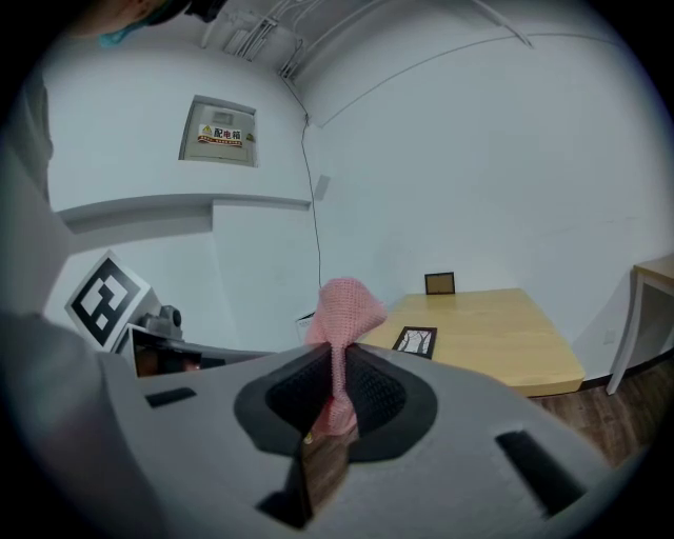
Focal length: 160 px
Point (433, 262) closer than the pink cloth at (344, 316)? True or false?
False
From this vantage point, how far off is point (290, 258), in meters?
Point (290, 258) sits about 1.005 meters away.
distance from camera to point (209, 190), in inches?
I'd say 24.1 inches.
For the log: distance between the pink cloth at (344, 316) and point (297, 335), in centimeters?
It's about 100.2 centimeters.
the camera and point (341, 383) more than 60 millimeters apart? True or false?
True
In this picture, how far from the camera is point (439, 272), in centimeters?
Around 73.5 centimeters.
